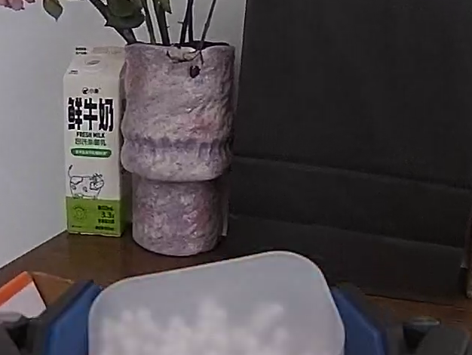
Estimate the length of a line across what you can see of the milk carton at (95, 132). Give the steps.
Actual span: about 23.6 cm
Edge pixels: (94, 47), (97, 234)
Apparent span = sqrt((97 - 94)^2 + (234 - 47)^2) = 187 px
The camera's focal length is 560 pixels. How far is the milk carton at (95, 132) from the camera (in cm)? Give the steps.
Depth = focal length * actual span / apparent span = 560 * 23.6 / 187 = 70.7 cm
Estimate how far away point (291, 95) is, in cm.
57.3
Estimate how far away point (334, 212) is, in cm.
57.5
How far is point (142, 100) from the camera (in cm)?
61.7
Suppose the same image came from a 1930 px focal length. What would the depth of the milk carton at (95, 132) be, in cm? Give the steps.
Depth = focal length * actual span / apparent span = 1930 * 23.6 / 187 = 243.6 cm
